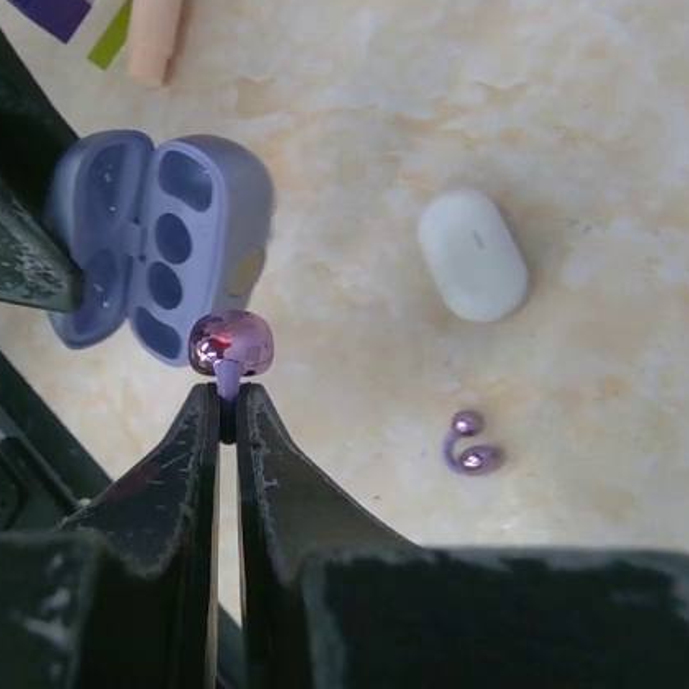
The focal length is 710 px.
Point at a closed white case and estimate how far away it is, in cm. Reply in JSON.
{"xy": [471, 253], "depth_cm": 32.7}
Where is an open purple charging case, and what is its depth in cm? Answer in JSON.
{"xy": [155, 238], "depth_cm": 18.1}
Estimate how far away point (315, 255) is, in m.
0.396
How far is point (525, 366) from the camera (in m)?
0.329
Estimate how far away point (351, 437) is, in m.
0.365
